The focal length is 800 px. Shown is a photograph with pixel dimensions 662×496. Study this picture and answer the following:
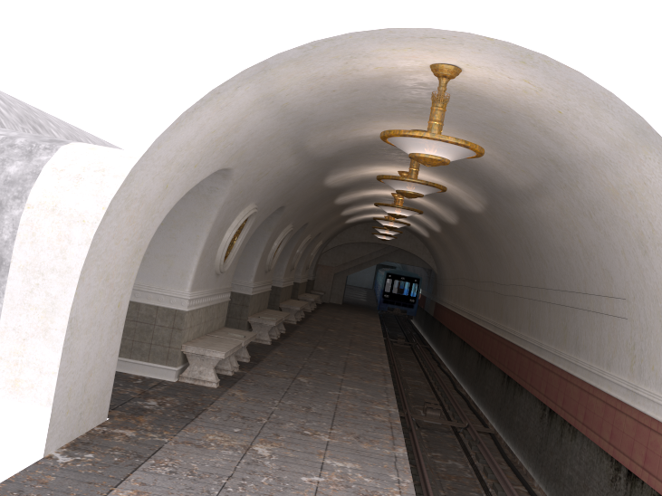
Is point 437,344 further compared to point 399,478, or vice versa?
point 437,344

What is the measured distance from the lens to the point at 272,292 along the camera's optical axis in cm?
2293

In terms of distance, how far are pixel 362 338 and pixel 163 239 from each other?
1220 centimetres

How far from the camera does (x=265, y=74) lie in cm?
698

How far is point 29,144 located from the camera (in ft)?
29.7

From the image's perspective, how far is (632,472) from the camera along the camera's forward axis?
870cm

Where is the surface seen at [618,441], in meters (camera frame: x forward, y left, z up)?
(9.31, -3.39, -2.27)

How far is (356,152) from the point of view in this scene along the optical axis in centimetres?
1331

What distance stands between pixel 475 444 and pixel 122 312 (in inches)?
351

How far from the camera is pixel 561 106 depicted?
7503 millimetres

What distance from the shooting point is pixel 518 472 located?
13288 millimetres

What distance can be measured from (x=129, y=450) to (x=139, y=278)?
161 inches

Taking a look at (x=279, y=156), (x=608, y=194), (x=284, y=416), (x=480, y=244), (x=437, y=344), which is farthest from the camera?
(x=437, y=344)

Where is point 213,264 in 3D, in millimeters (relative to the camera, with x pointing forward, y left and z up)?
(12058, 1760, -251)

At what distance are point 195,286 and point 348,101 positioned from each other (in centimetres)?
364

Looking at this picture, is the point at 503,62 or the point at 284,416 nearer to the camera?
the point at 503,62

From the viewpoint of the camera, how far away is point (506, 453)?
15034 mm

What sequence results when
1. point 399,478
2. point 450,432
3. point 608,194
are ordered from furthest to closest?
point 450,432
point 608,194
point 399,478

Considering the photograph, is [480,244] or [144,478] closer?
[144,478]

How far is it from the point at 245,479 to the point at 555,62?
4373 millimetres

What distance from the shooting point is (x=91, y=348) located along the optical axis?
733 cm

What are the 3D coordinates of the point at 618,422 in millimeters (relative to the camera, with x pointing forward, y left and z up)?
(9427, -3425, -2073)

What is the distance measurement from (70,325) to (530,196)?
7.32m
